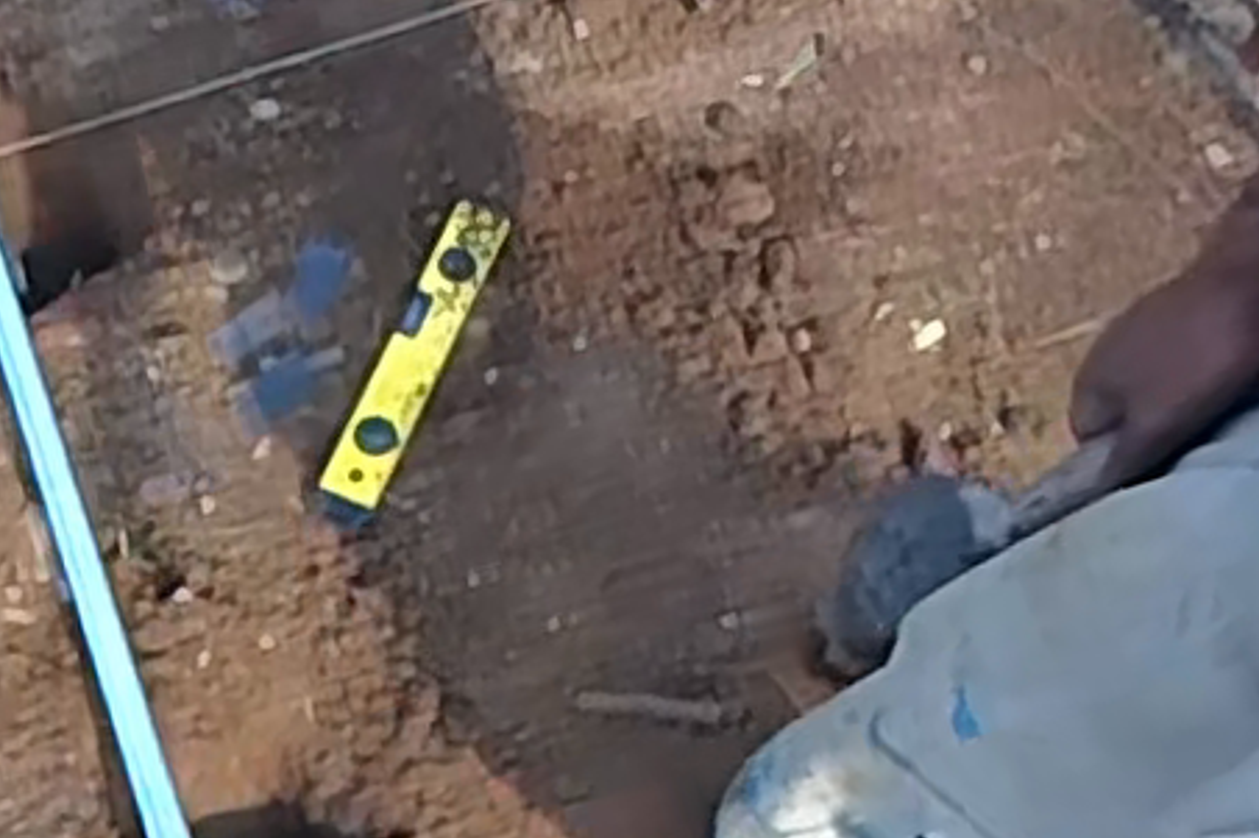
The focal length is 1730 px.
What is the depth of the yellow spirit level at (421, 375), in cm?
147.5
